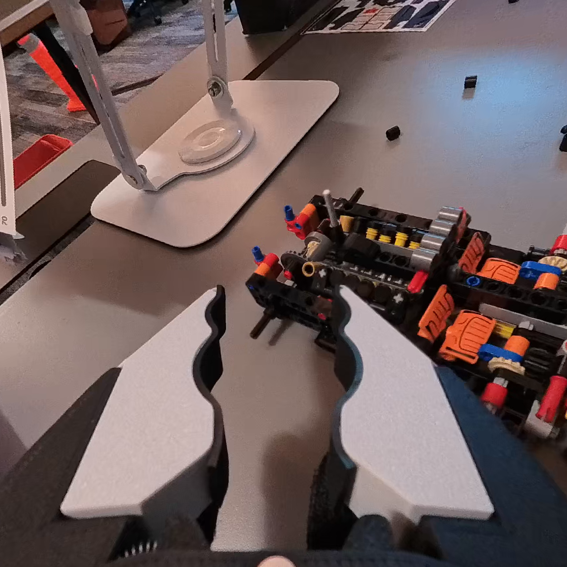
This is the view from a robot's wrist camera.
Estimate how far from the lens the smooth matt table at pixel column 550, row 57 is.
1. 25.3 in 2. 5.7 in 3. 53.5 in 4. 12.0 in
4. 12.0 in

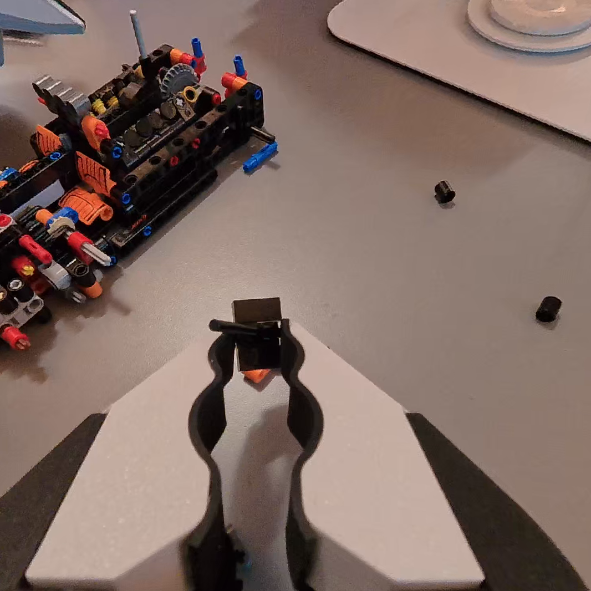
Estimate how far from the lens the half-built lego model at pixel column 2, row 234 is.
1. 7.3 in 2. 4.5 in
1. 7.3 in

